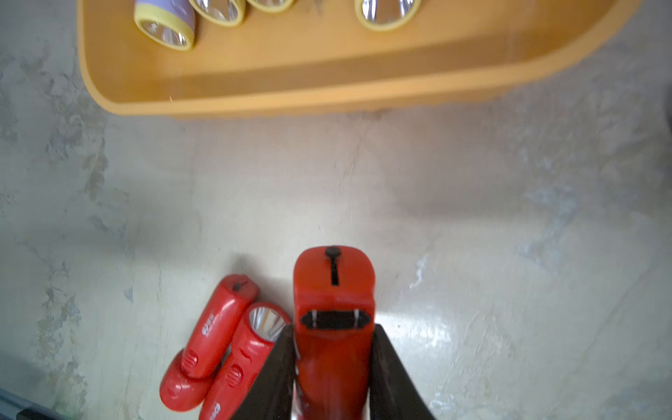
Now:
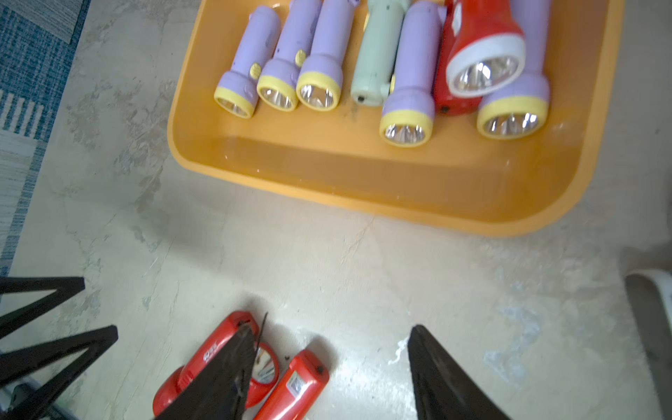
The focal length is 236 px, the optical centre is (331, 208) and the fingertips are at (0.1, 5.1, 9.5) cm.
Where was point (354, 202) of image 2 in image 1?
[340, 93]
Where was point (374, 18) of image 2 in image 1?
out of view
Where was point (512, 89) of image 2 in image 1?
out of view
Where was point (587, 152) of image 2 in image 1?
out of view
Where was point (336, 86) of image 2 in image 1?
out of view
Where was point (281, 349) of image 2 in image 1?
[288, 302]
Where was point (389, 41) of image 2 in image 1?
out of view
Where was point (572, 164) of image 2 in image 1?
out of view
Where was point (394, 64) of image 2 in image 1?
out of view
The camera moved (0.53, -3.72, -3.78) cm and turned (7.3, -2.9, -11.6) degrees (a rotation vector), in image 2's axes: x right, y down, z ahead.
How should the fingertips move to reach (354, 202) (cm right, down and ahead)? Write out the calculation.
Same point in image 1: (340, 93)
Lens distortion: small
With the camera's turn undone = (340, 93) rotated by (-7.3, 2.9, 11.6) degrees = (370, 133)
Parallax in y = 133 − 202 = -69 px
Pixels from centre = 133 − 208 = -75 px
Depth = (focal length × move down − pixels from centre × move ahead) ÷ parallax = (236 × (-3.72) − (-75) × (-3.78)) ÷ (-69) = (-877.92 − 283.5) ÷ (-69) = -1161.42 ÷ (-69) = 16.8 cm
Right of the camera = (x − centre x) × depth ÷ focal length = (354 − 331) × 16.8 ÷ 236 = 1.6 cm
Down from the camera = (y − centre y) × depth ÷ focal length = (202 − 208) × 16.8 ÷ 236 = -0.4 cm
Offset = (right, down, depth) − fingertips = (1.6, -0.4, 16.8) − (0.1, 5.1, 9.5) = (1.5, -5.5, 7.3) cm
Between the fingers? no
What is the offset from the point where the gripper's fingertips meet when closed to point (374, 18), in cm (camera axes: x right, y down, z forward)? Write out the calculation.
Same point in image 1: out of view, so can't triangulate
Estimated depth ≈ 22.8 cm
Right of the camera ≈ 4.1 cm
Down from the camera ≈ -17.1 cm
Offset = (right, down, depth) − fingertips = (4.1, -17.1, 22.8) − (0.1, 5.1, 9.5) = (4.0, -22.2, 13.3) cm
Between the fingers? no
